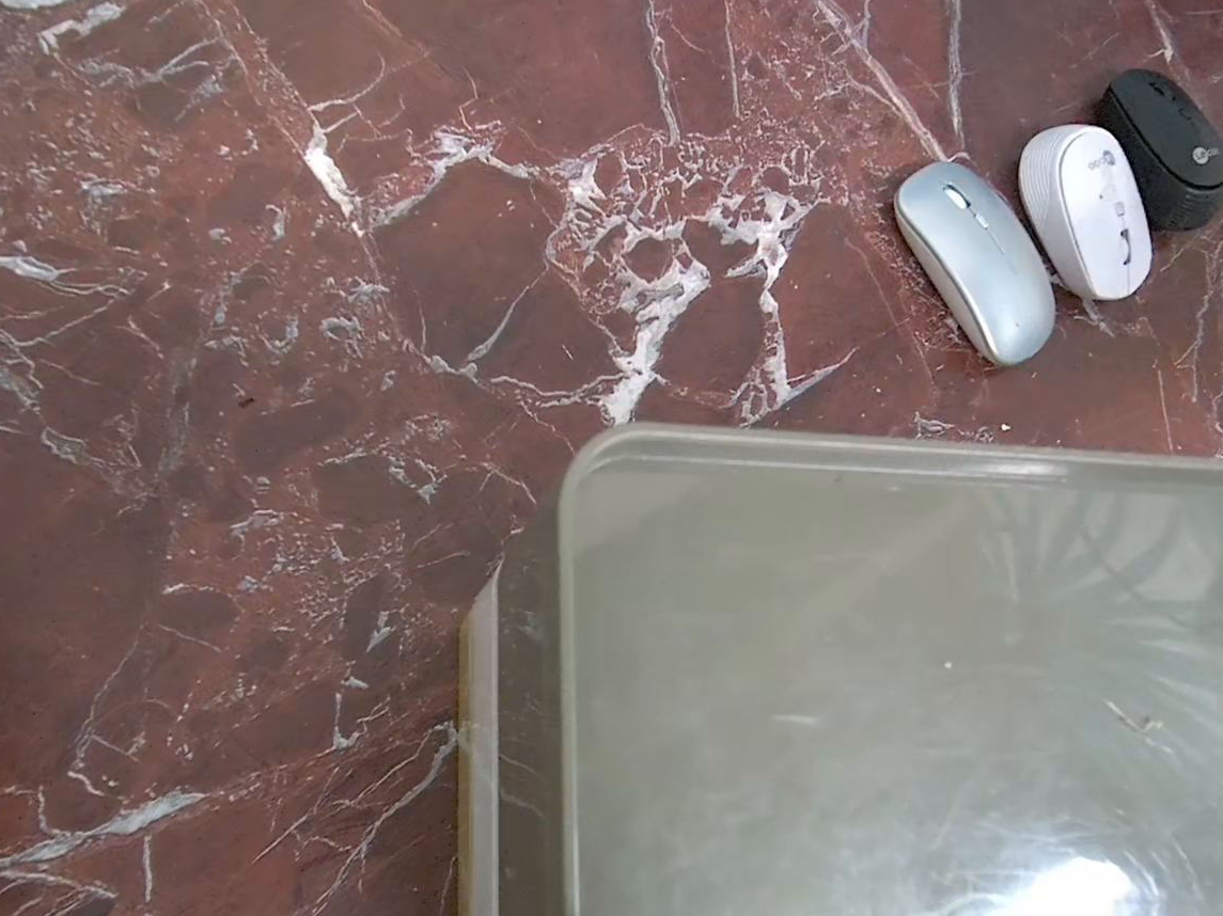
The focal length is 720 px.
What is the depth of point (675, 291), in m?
0.360
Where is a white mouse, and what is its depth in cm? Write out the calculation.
Position in the image: (1079, 191)
Edge pixels: (1057, 127), (1114, 298)
Apparent span = √((1114 - 1057)² + (298 - 127)²) = 180 px
True span ≈ 9.4 cm
Distance = focal length × true span / apparent span = 720 × 9.4 / 180 = 37.6 cm
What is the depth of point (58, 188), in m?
0.303
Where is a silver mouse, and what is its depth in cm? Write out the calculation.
Position in the image: (966, 232)
Edge pixels: (922, 169), (1039, 348)
Apparent span = √((1039 - 922)² + (348 - 169)²) = 214 px
True span ≈ 11.0 cm
Distance = focal length × true span / apparent span = 720 × 11.0 / 214 = 37.0 cm
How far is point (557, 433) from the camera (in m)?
0.335
